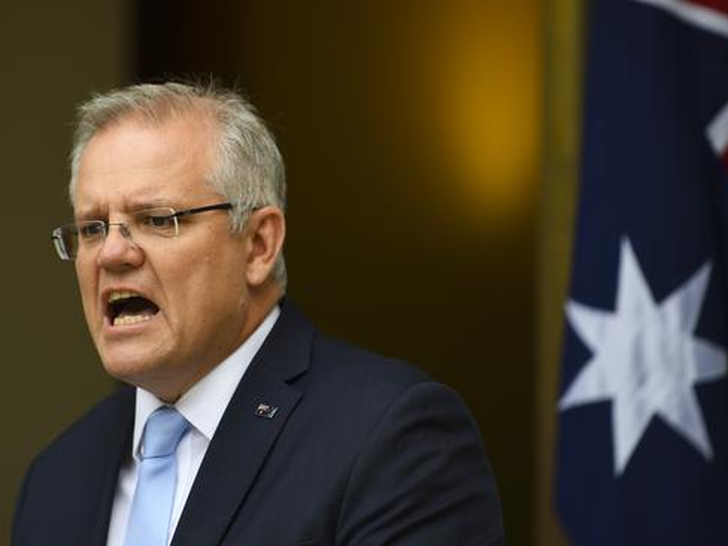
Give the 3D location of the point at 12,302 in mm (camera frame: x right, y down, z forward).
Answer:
(-1109, 92, 9563)

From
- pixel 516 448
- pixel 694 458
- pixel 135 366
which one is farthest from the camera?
pixel 516 448

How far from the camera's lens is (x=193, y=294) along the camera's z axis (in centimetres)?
488

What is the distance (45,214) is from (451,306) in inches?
52.6

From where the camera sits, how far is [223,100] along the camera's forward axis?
16.9ft

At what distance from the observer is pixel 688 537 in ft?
22.4

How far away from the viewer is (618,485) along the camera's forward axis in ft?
22.7

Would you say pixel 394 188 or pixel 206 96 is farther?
pixel 394 188

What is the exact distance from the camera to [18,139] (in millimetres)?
9532

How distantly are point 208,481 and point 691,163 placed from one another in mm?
2473

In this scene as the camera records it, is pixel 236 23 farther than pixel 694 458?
Yes

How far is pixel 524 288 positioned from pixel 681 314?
224 cm

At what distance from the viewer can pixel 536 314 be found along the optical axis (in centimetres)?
881

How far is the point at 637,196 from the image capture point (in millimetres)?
6991

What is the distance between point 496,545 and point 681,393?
2259mm

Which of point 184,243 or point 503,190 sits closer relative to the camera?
point 184,243

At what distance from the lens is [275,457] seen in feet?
15.7

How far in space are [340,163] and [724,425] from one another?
9.10ft

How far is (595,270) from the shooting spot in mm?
7044

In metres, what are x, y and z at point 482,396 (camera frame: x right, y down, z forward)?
(0.36, 0.37, 9.15)

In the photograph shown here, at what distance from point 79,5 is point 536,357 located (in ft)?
6.33

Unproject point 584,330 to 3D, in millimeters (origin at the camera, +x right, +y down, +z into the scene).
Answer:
(510, 133, 7036)

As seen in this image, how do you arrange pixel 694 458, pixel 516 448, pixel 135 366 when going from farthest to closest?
pixel 516 448
pixel 694 458
pixel 135 366
